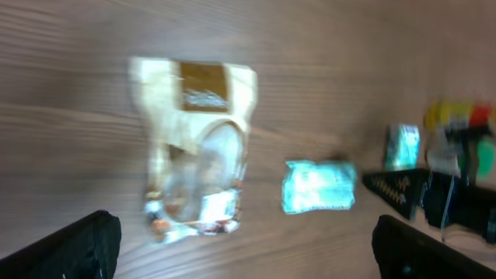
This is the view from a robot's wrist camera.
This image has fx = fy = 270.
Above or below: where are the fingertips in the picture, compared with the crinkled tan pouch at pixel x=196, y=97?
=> Below
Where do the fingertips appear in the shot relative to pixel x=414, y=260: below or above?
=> Above
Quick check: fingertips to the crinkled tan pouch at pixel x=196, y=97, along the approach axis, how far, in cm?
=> Around 22.7 cm
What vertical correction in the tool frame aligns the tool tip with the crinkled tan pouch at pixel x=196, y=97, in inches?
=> Down 1.2 in
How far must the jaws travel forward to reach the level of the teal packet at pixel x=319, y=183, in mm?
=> Around 269 mm
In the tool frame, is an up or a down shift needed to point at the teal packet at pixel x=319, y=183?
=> Down
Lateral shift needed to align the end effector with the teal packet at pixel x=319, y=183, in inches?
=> Right 4.6 in
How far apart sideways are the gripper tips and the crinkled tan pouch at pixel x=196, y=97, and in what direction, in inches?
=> Left 2.2 in
